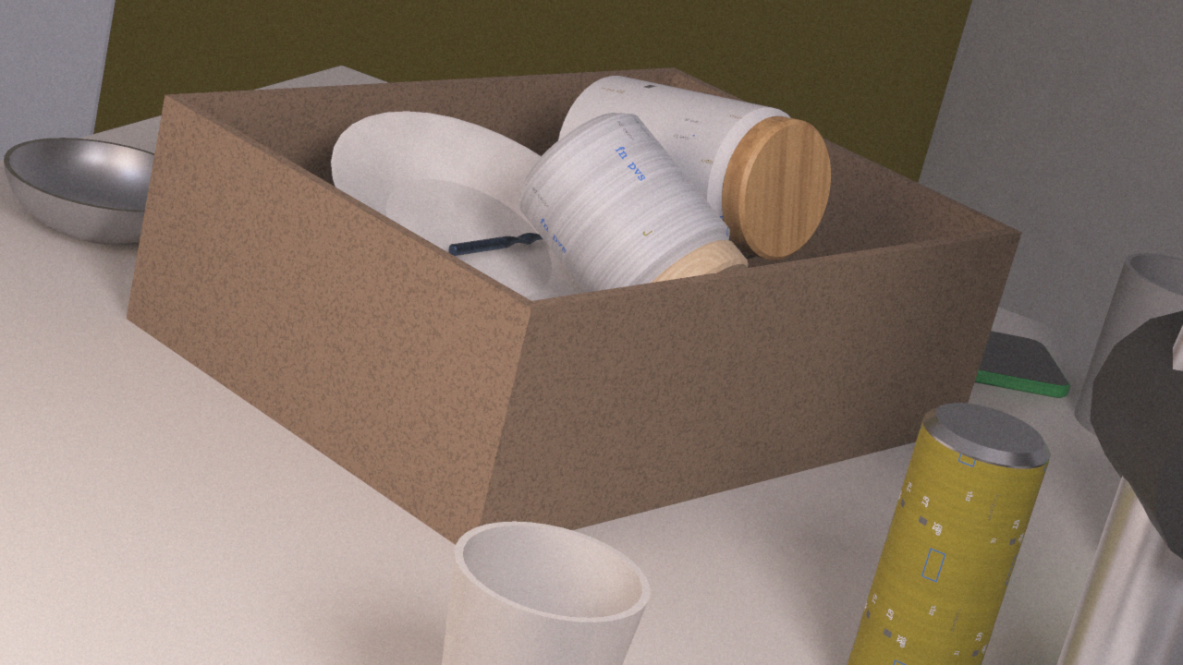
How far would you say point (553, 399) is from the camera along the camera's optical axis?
41.18 inches

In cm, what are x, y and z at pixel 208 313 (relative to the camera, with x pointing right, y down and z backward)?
(-18.6, -0.9, -115.8)

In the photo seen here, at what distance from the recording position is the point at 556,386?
1.044 m

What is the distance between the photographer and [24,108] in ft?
8.414

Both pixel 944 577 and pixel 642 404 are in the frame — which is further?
pixel 642 404

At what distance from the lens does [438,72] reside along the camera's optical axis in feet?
12.949

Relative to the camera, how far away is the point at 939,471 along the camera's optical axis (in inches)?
37.46

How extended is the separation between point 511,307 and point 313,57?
2859 mm

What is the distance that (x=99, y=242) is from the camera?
1278 mm

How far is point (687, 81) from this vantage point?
1.423 metres

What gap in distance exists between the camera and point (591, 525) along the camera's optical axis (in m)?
1.107

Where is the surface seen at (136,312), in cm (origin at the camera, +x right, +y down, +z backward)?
(-22.8, -1.0, -119.7)

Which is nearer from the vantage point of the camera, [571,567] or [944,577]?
[571,567]

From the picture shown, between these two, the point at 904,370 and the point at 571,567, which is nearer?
the point at 571,567

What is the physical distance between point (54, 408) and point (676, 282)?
0.949 ft

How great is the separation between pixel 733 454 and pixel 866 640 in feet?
0.651

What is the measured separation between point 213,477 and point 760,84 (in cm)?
332.3
